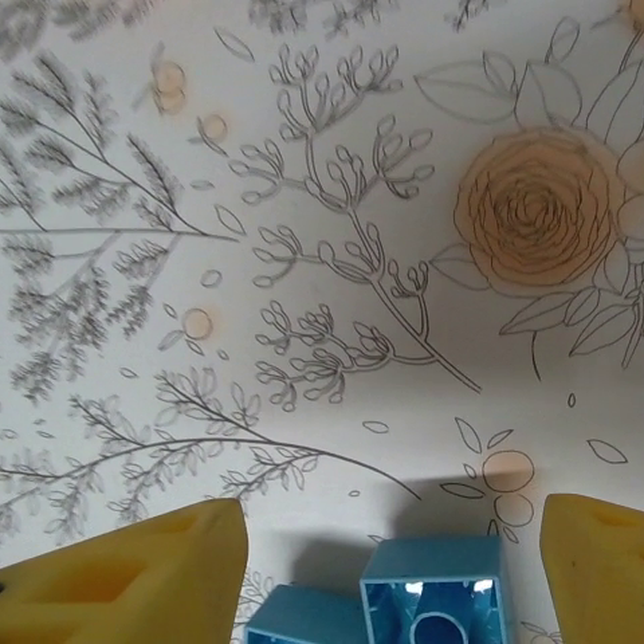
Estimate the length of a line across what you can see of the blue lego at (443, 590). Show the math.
Physical size ≈ 3.3 cm
Edges: (361, 590), (501, 590)
Apparent size = 501 - 361 = 140 px
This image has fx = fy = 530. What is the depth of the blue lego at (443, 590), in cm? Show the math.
Depth = focal length · physical size / apparent size = 530 · 3.3 / 140 = 12.5 cm
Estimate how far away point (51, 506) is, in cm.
16.5
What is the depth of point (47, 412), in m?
0.163
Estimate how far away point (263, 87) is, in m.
0.140
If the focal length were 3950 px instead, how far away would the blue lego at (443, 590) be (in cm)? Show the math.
Depth = focal length · physical size / apparent size = 3950 · 3.3 / 140 = 93.1 cm
